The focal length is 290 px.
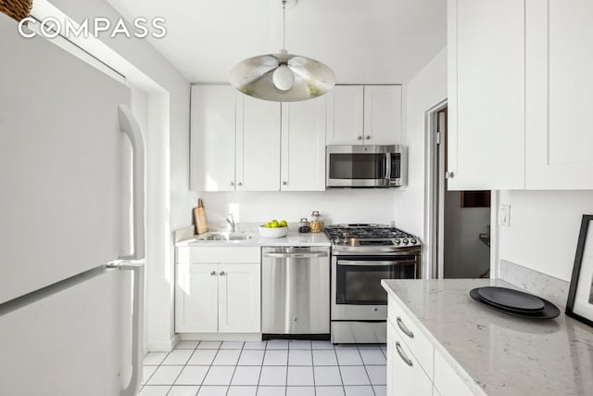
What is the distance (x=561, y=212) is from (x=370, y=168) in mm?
1742

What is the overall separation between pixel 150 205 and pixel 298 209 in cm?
146

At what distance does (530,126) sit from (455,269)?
8.62 feet

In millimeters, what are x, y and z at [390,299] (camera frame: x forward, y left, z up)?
(1434, -465, -499)

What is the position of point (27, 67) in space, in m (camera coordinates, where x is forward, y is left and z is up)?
(0.54, 0.50, 0.24)

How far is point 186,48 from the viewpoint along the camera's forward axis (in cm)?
219

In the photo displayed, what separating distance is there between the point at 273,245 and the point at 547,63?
6.88ft

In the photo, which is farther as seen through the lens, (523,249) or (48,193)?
(523,249)

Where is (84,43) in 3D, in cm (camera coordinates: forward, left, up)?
(157, 115, 84)

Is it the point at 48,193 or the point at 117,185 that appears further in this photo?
the point at 117,185

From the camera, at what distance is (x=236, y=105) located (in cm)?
287

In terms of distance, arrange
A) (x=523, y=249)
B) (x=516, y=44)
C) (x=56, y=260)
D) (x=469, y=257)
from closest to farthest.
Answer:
(x=56, y=260), (x=516, y=44), (x=523, y=249), (x=469, y=257)

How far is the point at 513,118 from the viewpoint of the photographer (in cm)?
99

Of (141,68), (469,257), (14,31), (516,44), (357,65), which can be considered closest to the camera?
(14,31)

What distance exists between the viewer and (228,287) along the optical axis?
100 inches

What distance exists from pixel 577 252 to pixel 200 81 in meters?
2.95

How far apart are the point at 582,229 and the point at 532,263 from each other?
326 mm

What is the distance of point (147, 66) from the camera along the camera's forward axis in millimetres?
2078

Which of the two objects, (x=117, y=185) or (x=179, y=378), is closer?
(x=117, y=185)

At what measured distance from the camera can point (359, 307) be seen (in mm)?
2506

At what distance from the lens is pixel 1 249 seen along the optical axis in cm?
49

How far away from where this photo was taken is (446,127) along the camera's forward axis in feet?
8.16

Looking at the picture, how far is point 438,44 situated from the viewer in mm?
2090
